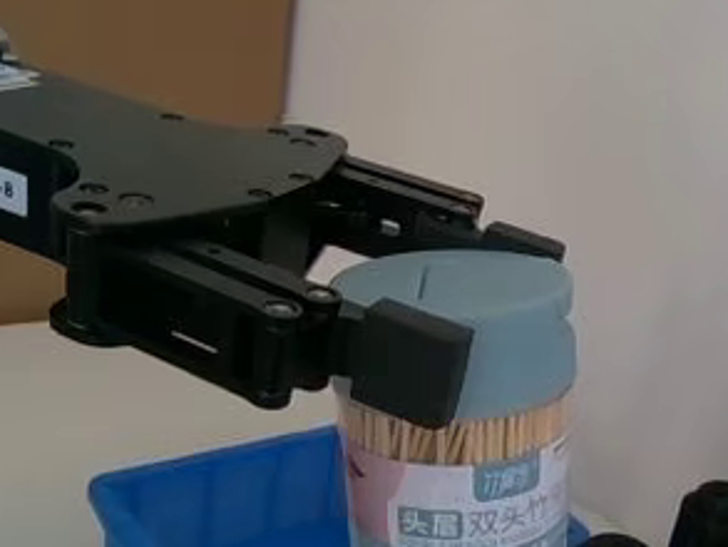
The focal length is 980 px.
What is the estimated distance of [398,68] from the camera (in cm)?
84.9

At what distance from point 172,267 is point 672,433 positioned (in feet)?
1.80

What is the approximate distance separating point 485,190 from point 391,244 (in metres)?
0.56

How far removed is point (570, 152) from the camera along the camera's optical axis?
0.70m

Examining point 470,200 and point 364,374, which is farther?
point 470,200

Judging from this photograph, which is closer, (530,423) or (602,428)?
(530,423)

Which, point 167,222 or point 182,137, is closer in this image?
point 167,222

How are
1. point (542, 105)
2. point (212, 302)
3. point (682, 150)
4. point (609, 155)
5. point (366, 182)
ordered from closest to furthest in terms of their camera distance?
point (212, 302) → point (366, 182) → point (682, 150) → point (609, 155) → point (542, 105)

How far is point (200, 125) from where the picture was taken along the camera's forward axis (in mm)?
236

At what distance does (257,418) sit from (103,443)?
0.12 m

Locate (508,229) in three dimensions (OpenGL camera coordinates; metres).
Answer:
(0.034, 0.010, -0.227)

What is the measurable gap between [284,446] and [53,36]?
1.410ft

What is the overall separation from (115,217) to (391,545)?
81 mm

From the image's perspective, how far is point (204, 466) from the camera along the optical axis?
57.6 cm

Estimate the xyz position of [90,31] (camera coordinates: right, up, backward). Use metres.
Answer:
(-0.225, 0.200, -0.858)

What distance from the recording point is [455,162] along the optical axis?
2.635ft

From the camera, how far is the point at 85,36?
0.86 metres

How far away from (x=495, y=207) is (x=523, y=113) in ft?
0.25

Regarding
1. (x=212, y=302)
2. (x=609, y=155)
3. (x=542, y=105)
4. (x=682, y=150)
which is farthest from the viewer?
(x=542, y=105)

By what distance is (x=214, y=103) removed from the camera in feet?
3.10

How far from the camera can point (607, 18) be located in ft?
2.19

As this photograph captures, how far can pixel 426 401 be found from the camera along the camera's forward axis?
0.17 metres

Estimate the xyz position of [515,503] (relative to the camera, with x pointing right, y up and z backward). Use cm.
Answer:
(2.9, -4.5, -18.6)
